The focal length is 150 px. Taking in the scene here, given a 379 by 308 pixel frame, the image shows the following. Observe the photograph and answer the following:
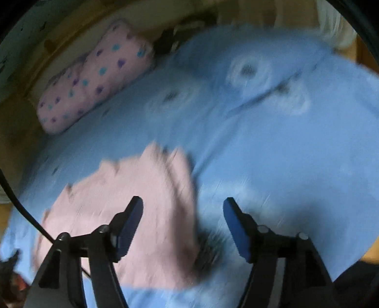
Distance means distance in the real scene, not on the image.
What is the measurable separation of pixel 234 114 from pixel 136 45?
63.1 cm

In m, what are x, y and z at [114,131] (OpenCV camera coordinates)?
(-0.232, -0.070, 0.421)

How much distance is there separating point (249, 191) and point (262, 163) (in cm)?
4.8

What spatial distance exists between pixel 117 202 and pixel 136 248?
0.09 m

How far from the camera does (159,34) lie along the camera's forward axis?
0.94m

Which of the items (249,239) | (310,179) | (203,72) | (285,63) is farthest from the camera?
(203,72)

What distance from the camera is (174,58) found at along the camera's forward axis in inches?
25.78

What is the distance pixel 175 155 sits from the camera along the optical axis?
24.6cm

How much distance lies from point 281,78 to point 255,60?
74mm

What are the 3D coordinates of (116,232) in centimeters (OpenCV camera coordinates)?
(-4.0, 4.3, 6.6)

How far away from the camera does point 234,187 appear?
0.19m

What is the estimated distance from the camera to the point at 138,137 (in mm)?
348

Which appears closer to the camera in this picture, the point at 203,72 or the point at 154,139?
the point at 154,139

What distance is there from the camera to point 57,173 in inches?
17.09

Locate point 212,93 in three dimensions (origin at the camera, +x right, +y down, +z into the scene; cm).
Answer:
(5.8, -14.9, 34.4)

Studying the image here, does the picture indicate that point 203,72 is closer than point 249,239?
No

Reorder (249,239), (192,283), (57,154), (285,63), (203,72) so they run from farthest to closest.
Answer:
1. (57,154)
2. (203,72)
3. (285,63)
4. (192,283)
5. (249,239)

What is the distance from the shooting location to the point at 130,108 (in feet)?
1.59

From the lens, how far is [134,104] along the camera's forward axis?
497mm

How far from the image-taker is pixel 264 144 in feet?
0.69

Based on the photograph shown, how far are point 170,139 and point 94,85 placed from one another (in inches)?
24.95

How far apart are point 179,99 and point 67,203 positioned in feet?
1.37

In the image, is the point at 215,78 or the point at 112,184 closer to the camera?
the point at 112,184
